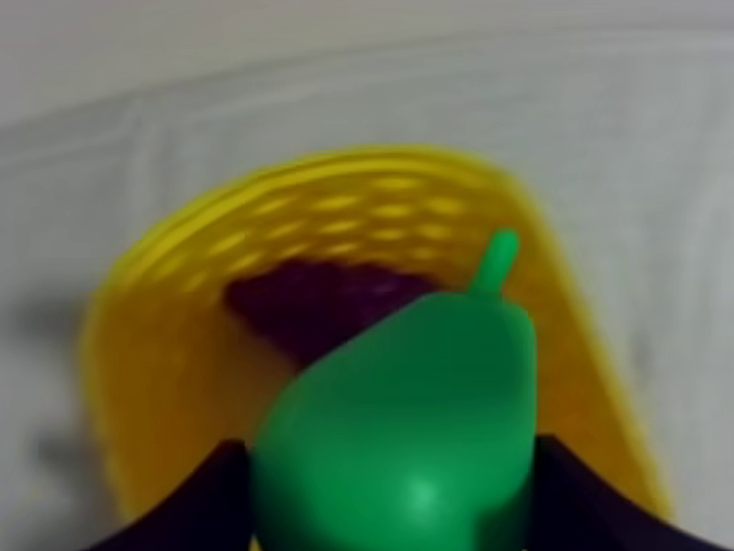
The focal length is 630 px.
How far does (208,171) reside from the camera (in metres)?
0.379

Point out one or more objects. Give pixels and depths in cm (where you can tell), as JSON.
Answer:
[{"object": "basket", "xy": [155, 353], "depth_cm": 27.5}, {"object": "pear", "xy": [398, 451]}]

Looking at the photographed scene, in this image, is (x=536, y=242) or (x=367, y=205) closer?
(x=536, y=242)

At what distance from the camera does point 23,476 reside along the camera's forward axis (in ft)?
1.102

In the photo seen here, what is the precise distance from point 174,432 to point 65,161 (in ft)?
0.747

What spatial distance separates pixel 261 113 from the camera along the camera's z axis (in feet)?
1.269

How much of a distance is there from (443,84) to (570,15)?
0.104 m

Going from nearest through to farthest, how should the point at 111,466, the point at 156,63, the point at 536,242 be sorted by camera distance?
the point at 111,466 < the point at 536,242 < the point at 156,63

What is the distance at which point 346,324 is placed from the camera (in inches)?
11.91

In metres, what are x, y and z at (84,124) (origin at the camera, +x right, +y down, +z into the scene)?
(-0.198, -0.106, 0.396)

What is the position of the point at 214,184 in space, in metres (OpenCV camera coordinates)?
(-0.094, -0.057, 0.376)

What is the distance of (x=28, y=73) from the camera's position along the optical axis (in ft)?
1.169

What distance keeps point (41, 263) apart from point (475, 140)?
11.46 inches

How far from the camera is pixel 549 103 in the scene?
14.86 inches

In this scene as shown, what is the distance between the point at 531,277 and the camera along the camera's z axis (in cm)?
25.3

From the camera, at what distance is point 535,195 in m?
0.360

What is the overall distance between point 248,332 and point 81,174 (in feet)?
0.579

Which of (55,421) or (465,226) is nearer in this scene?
(465,226)
